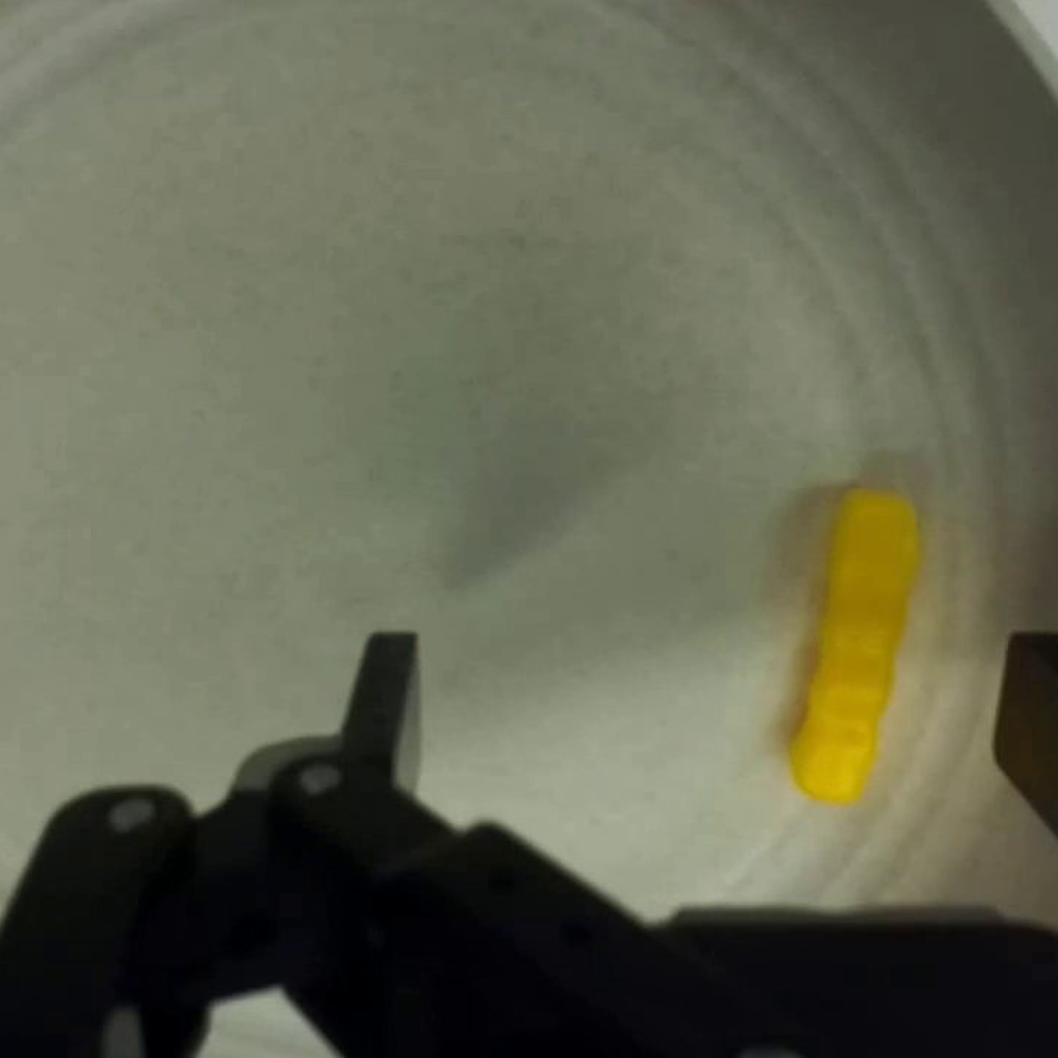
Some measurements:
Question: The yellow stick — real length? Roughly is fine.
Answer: 53 millimeters

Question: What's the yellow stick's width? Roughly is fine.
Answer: 12 millimeters

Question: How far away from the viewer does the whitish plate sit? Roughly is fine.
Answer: 190 millimeters

